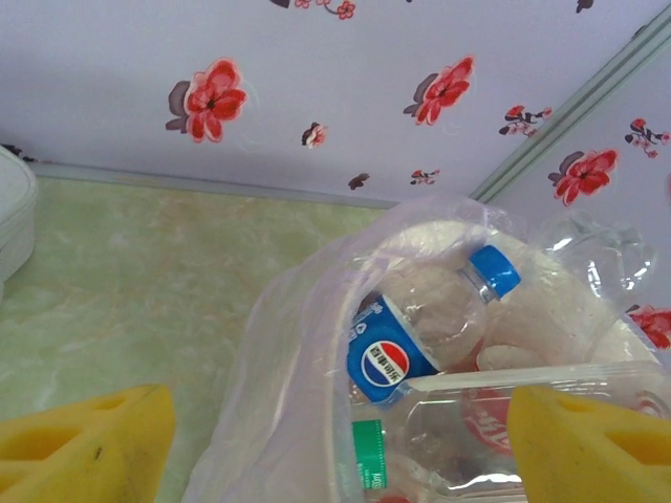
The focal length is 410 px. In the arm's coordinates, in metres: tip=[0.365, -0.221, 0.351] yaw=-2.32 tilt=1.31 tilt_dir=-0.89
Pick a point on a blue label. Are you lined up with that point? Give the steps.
Blue label: pixel (390, 362)
Going straight down, the gripper lands at: (257, 446)
Gap right in the picture ≈ 0.087 m
Gap up in the picture ≈ 0.074 m
Picture right, in the arm's axes = (cos(yaw), sin(yaw)) = (cos(-2.32), sin(-2.32)) = (-0.681, -0.732)
Picture up, in the arm's axes = (-sin(yaw), cos(yaw)) = (0.732, -0.681)
Move = gap right · picture right + gap up · picture up = 0.087 · (-0.681, -0.732) + 0.074 · (0.732, -0.681) = (-0.005, -0.114) m
Goal = tip + move = (0.365, -0.221) + (-0.005, -0.114) = (0.360, -0.335) m
Length of the move = √((-0.005)² + (-0.114)²) = 0.114 m
Lined up (within 0.02 m)? 0.114 ≥ 0.02, so no
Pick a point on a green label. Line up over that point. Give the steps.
Green label: pixel (369, 468)
Going straight down, the gripper lands at: (257, 446)
Gap right in the picture ≈ 0.071 m
Gap up in the picture ≈ 0.015 m (as if seen from straight overhead; perspective puts the point's pixel below the landing spot)
Picture right, in the arm's axes = (cos(yaw), sin(yaw)) = (cos(-2.32), sin(-2.32)) = (-0.681, -0.732)
Picture up, in the arm's axes = (-sin(yaw), cos(yaw)) = (0.732, -0.681)
Move = gap right · picture right + gap up · picture up = 0.071 · (-0.681, -0.732) + 0.015 · (0.732, -0.681) = (-0.037, -0.062) m
Goal = tip + move = (0.365, -0.221) + (-0.037, -0.062) = (0.328, -0.283) m
Length of the move = √((-0.037)² + (-0.062)²) = 0.072 m
Lined up before moving (within 0.02 m)? 0.072 ≥ 0.02, so no
